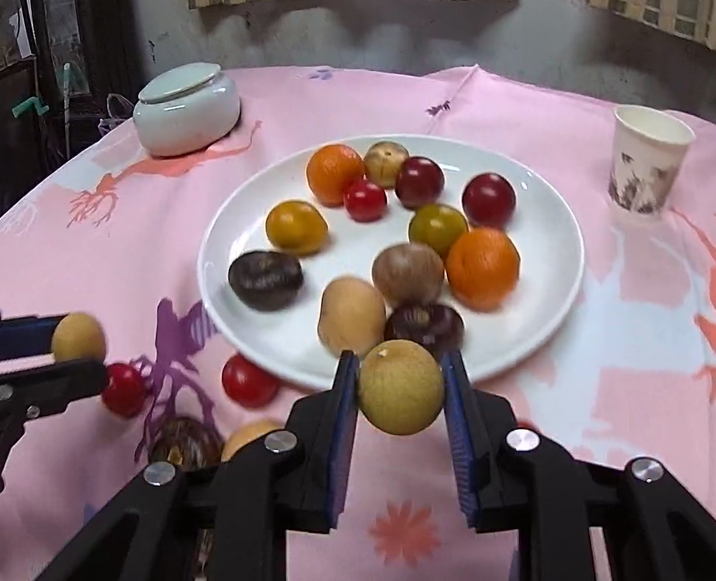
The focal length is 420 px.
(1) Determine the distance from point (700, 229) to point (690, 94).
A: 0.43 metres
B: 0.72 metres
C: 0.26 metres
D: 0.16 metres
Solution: B
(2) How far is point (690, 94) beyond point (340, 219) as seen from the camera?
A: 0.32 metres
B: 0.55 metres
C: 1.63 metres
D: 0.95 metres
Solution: A
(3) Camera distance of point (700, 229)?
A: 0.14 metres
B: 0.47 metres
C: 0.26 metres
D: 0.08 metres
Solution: C
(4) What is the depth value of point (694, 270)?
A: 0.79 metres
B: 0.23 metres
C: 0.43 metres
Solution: B
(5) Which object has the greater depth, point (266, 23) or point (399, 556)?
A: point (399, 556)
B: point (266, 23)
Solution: B
